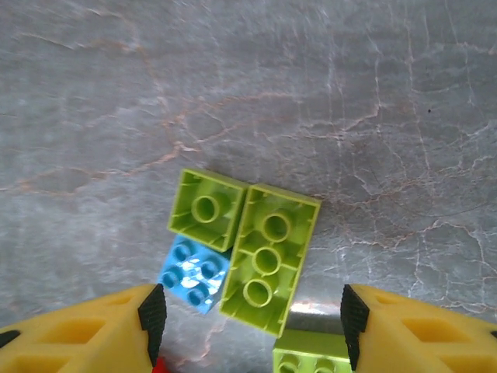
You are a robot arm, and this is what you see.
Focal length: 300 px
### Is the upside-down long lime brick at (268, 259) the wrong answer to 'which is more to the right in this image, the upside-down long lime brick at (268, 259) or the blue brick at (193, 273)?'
no

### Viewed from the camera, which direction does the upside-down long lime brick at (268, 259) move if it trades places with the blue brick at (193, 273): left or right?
left

